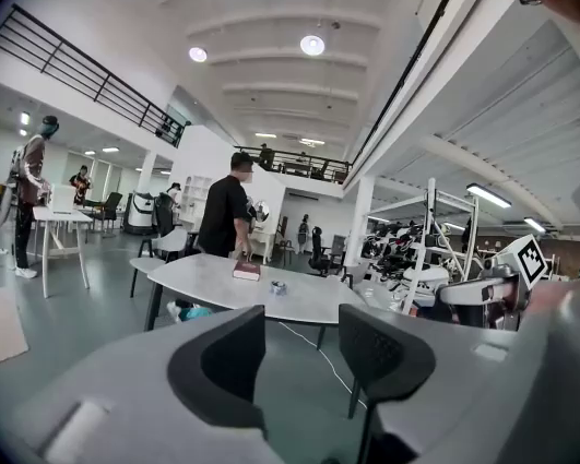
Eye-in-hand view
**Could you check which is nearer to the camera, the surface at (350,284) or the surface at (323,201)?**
the surface at (350,284)

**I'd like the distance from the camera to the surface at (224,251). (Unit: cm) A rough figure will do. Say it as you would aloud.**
one hundred fifty-three centimetres

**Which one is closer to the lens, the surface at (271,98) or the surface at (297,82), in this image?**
the surface at (297,82)

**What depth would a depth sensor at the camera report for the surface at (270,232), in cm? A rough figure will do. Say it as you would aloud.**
four hundred forty centimetres

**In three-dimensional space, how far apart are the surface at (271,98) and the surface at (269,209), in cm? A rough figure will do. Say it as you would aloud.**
five hundred fifty-one centimetres

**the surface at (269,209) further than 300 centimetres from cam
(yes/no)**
yes

